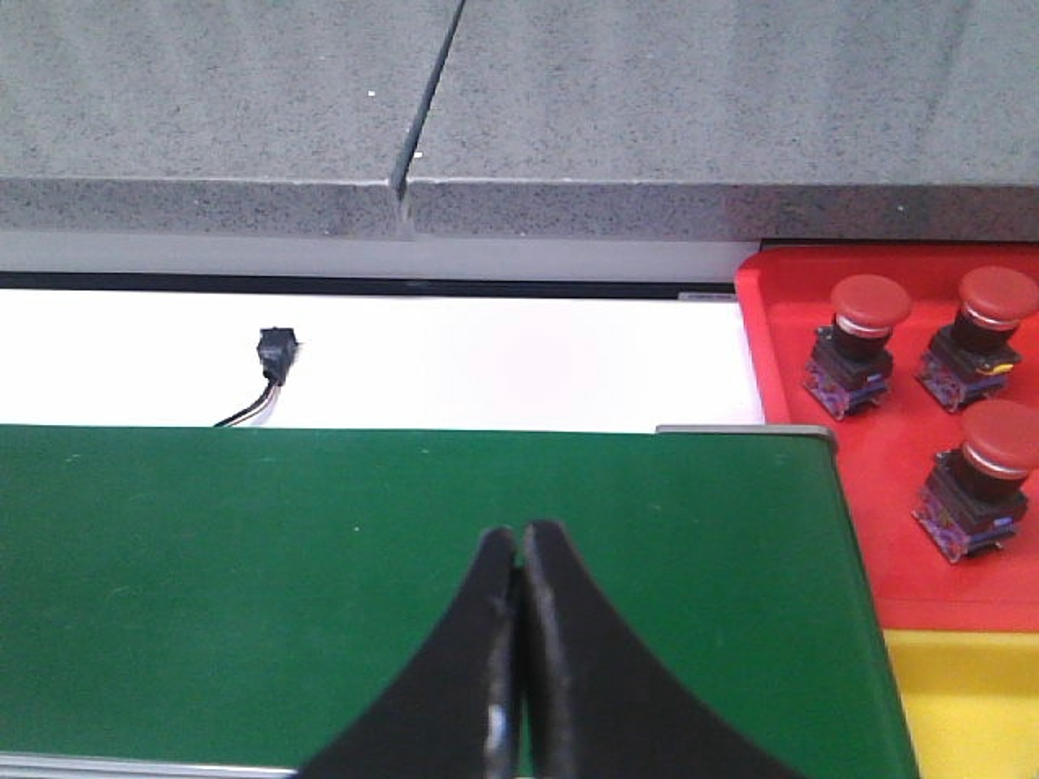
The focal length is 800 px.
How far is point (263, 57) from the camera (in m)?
0.586
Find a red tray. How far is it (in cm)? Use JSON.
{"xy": [888, 445], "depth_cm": 43.1}
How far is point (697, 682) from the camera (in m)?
0.282
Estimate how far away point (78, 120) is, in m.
0.530
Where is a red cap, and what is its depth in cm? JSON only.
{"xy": [1000, 292], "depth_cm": 40.1}
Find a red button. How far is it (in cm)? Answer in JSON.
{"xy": [870, 301], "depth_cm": 40.1}
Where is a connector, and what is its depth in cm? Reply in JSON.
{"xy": [276, 348], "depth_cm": 48.9}
